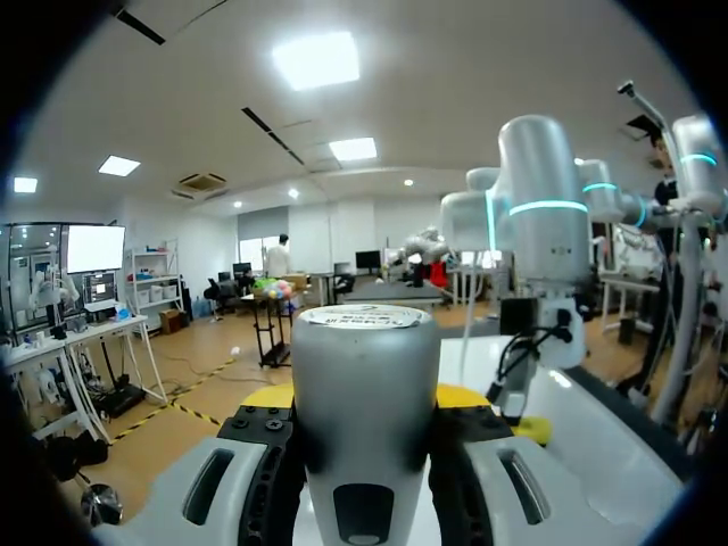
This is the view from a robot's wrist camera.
Of the surface at (x=481, y=222) and the surface at (x=289, y=196), which lies nearer to the camera? Answer in a sentence. The surface at (x=481, y=222) is closer to the camera.
what is distance of the surface at (x=282, y=116) to the camera
Tell me briefly. Close to 201 cm.
Along the viewing direction, how far away is the surface at (x=315, y=172)? Answer in a sentence. The depth is 378 cm.
From the camera's point of view, is the surface at (x=238, y=105) more than 89 cm away? Reply YES or NO. YES.
